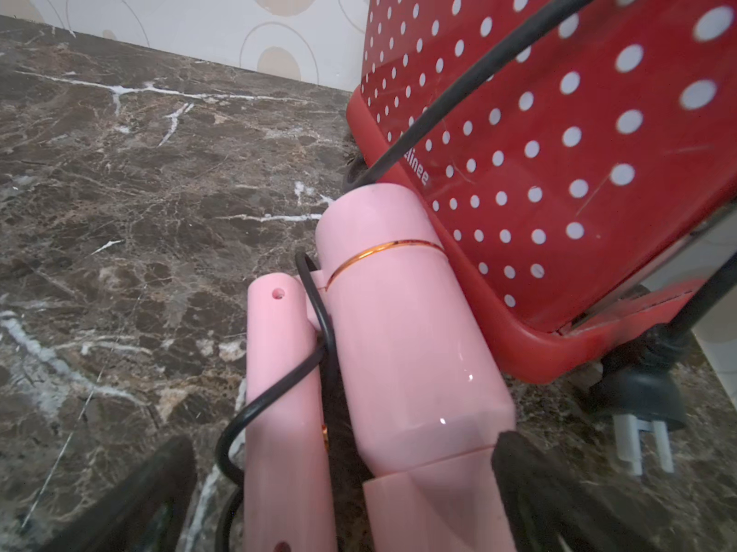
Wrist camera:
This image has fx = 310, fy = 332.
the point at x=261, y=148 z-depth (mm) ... 270
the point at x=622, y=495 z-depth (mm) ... 164
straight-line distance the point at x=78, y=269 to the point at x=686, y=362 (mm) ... 392
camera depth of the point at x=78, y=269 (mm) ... 173
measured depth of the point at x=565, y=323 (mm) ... 156
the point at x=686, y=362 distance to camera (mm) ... 222
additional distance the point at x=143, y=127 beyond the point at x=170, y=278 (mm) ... 75
